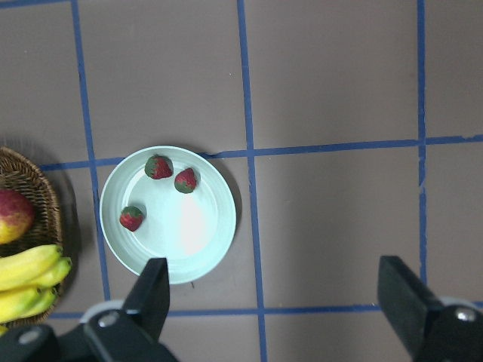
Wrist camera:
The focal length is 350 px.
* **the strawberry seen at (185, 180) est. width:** 30mm
